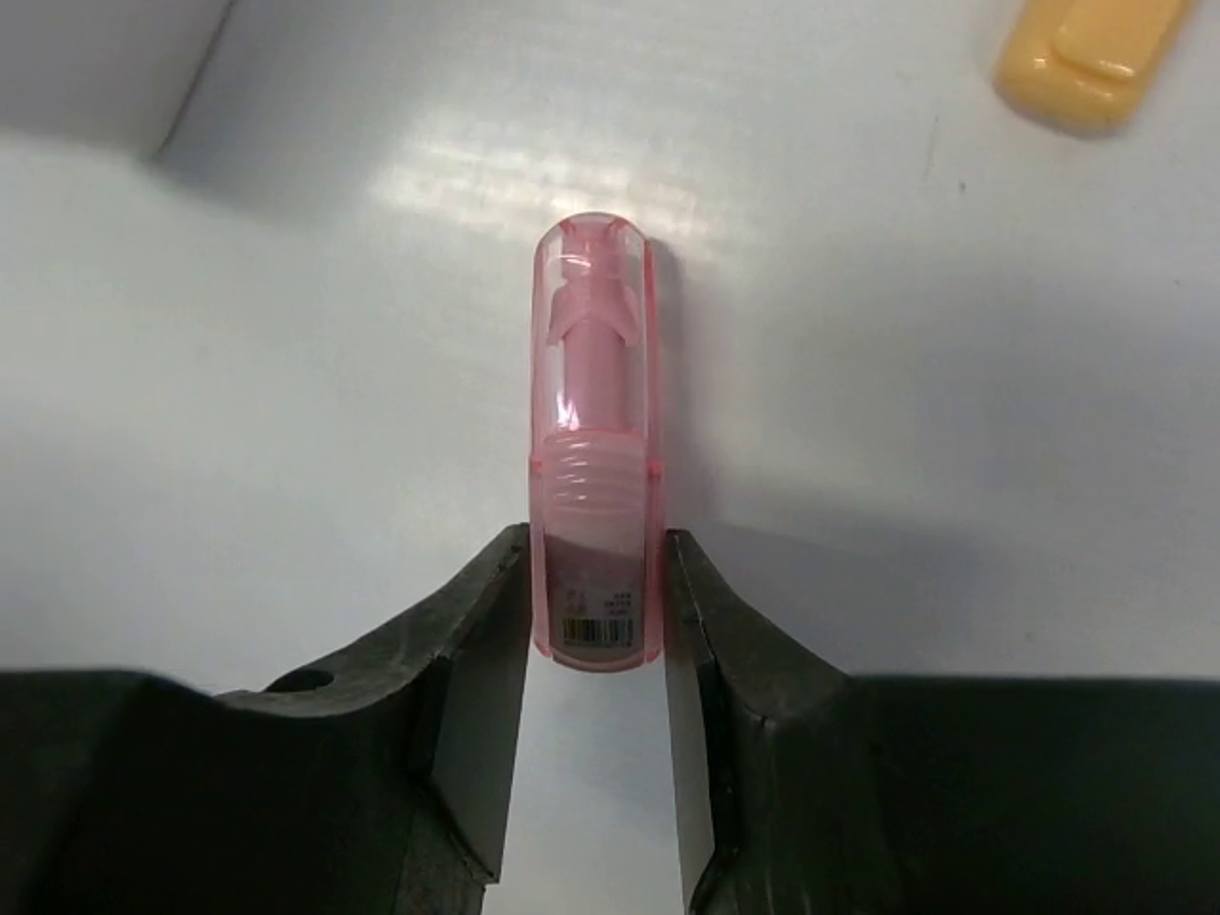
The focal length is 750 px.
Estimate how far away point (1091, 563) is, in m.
0.146
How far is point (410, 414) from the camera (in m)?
0.167
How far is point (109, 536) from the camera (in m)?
0.188
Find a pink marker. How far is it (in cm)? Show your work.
Pixel: (595, 448)
Edges: (596, 214), (596, 670)
Apparent size = 670 - 214 = 456 px
True size ~ 8.4 cm
Distance = focal length * true size / apparent size = 750 * 8.4 / 456 = 13.8 cm
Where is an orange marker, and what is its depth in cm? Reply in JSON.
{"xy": [1081, 58], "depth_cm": 11.9}
